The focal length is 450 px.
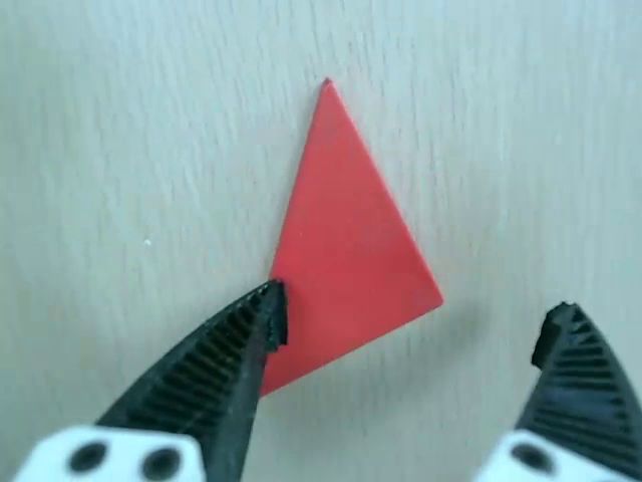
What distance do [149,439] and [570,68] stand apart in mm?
135

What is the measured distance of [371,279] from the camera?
0.427ft

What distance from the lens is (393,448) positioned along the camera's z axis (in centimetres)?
15.5

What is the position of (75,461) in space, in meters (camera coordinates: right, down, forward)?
(-0.038, 0.035, 0.072)

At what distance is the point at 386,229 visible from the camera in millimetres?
128

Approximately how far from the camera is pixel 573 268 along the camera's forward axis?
0.141 m

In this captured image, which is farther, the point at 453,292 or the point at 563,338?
the point at 453,292

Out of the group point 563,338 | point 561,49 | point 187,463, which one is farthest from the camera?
point 561,49

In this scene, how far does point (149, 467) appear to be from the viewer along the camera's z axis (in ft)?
0.237

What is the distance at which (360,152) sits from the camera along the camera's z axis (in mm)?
123

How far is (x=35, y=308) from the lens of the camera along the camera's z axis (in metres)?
0.130

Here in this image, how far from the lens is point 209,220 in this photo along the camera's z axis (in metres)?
0.127

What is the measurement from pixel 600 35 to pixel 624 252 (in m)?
0.065

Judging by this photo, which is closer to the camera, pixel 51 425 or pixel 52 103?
pixel 52 103

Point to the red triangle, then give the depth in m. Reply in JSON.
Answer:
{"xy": [346, 272], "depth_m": 0.129}

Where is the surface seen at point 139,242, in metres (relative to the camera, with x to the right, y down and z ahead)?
(-0.049, 0.002, 0.127)

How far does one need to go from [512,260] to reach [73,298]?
129mm

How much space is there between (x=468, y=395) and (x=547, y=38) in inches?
4.32
